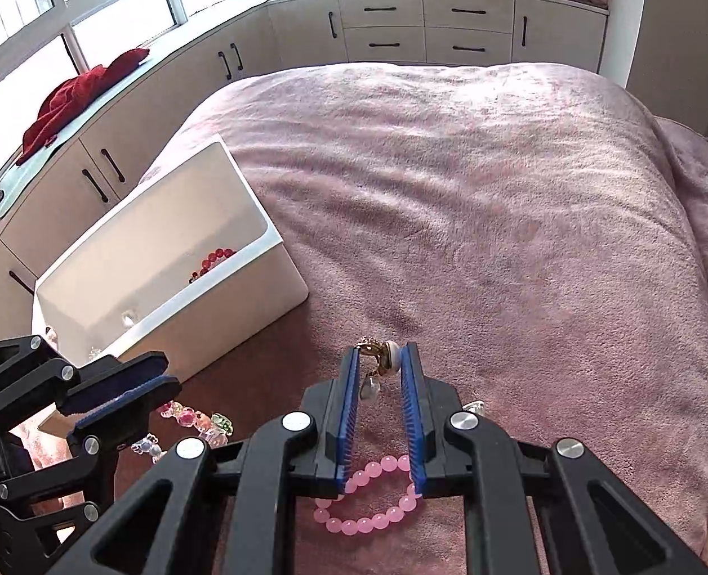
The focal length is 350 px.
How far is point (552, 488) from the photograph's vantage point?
0.198 ft

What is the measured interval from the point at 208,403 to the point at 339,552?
0.552 feet

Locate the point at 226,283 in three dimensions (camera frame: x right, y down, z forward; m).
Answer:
(-0.091, -0.002, 0.235)

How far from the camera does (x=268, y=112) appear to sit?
1.559 feet

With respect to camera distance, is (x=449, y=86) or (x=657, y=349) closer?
(x=657, y=349)

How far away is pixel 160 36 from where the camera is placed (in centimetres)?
128.8

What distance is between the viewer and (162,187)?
30.9 centimetres

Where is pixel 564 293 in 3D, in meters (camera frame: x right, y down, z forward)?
(0.165, 0.007, 0.238)

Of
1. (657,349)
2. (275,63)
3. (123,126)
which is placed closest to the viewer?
(657,349)

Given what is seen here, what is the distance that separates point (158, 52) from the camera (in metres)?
0.95

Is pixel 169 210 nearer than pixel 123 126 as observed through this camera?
Yes

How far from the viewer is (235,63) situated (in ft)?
3.74

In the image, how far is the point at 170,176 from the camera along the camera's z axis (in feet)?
1.00

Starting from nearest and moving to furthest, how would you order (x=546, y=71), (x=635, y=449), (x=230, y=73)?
(x=635, y=449) → (x=546, y=71) → (x=230, y=73)

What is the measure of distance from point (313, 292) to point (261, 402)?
4.29 inches

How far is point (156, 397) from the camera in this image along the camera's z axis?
124 millimetres

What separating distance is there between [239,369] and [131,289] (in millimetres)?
201

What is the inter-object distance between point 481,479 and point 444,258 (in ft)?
0.84

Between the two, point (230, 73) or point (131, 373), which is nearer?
point (131, 373)

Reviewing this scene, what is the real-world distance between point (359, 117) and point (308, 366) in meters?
0.33

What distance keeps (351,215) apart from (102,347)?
1.126 feet

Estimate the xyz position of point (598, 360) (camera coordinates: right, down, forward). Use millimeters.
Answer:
(173, 56, 200)

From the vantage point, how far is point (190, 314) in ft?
0.77
